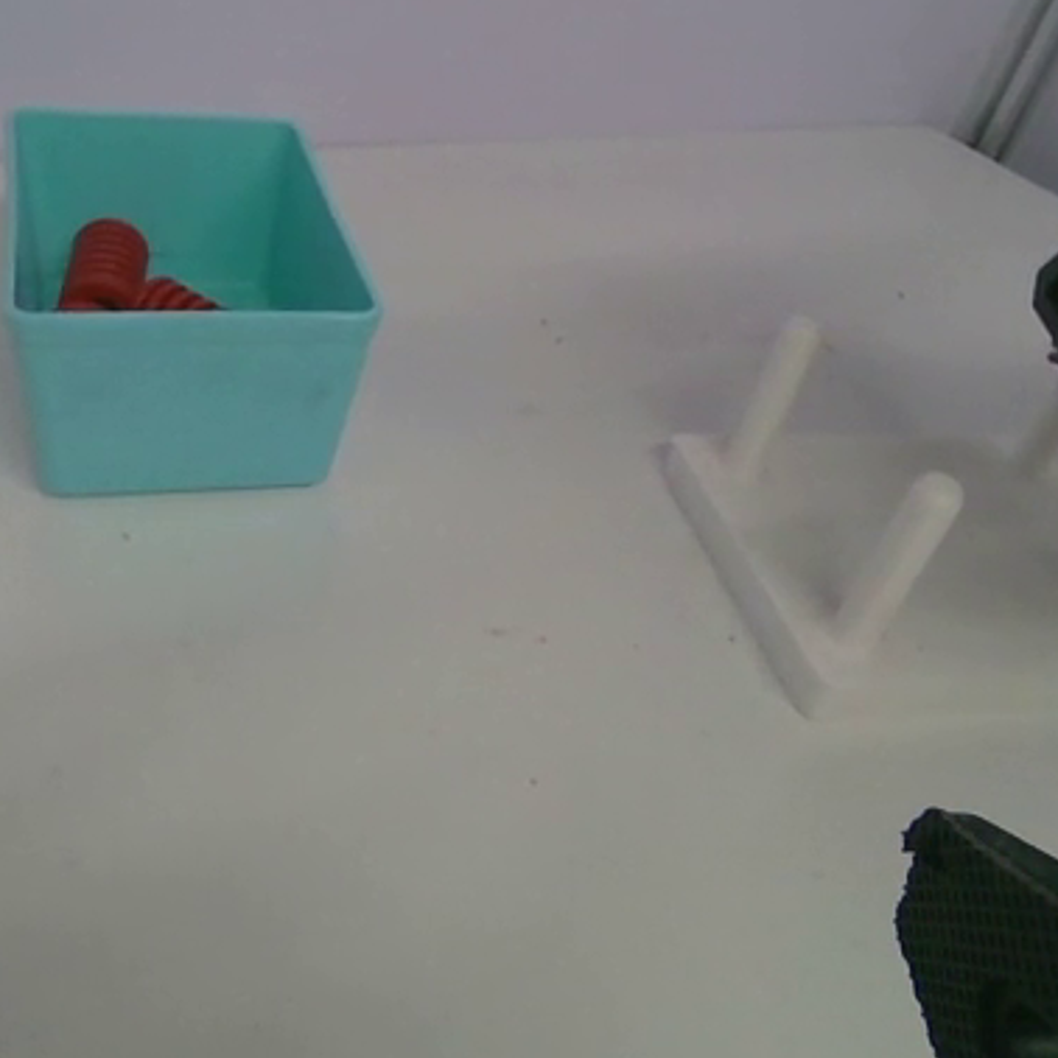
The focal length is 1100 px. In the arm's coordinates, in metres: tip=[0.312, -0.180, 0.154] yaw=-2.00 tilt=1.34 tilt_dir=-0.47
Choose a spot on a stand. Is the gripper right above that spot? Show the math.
Stand: at (815, 577)
Going straight down, the gripper lands: below the picture
Error right in the picture ≈ 0.164 m
Error up in the picture ≈ 0.204 m
Picture right, in the arm's axes = (cos(yaw), sin(yaw)) = (cos(-2.00), sin(-2.00)) = (-0.416, -0.909)
Picture up, in the arm's axes = (-sin(yaw), cos(yaw)) = (0.909, -0.416)
Move = error right · picture right + error up · picture up = 0.164 · (-0.416, -0.909) + 0.204 · (0.909, -0.416) = (0.117, -0.234) m
Goal = tip + move = (0.312, -0.180) + (0.117, -0.234) = (0.429, -0.414) m
Length of the move = √(0.117² + (-0.234)²) = 0.262 m
Lined up (within 0.02 m)? 0.262 ≥ 0.02, so no
